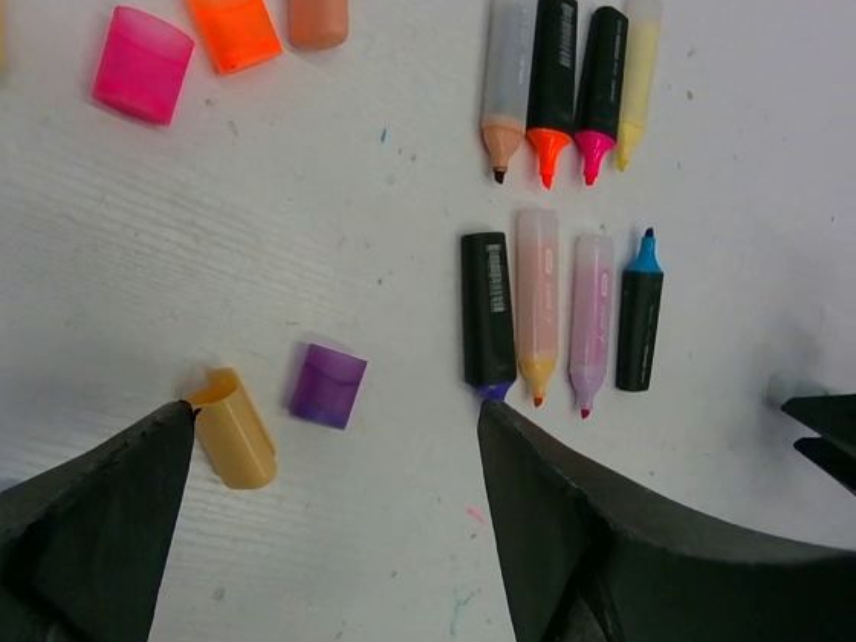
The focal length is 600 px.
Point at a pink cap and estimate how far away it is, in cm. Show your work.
Pixel: (144, 63)
Edge pixels: (127, 114), (156, 19)
Size in the image = √((156 − 127)² + (114 − 19)²) = 99 px
True size ≈ 3.2 cm
Depth = focal length × true size / size in the image = 600 × 3.2 / 99 = 19.4 cm
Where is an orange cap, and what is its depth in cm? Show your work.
Pixel: (225, 2)
Edge pixels: (200, 33), (264, 8)
Size in the image = √((264 − 200)² + (33 − 8)²) = 69 px
True size ≈ 2.5 cm
Depth = focal length × true size / size in the image = 600 × 2.5 / 69 = 21.7 cm
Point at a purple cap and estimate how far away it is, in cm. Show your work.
Pixel: (330, 376)
Edge pixels: (315, 423), (338, 351)
Size in the image = √((338 − 315)² + (423 − 351)²) = 76 px
True size ≈ 3.0 cm
Depth = focal length × true size / size in the image = 600 × 3.0 / 76 = 23.7 cm
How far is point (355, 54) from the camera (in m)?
0.251
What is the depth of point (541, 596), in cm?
9.9
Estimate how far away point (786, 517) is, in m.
0.511
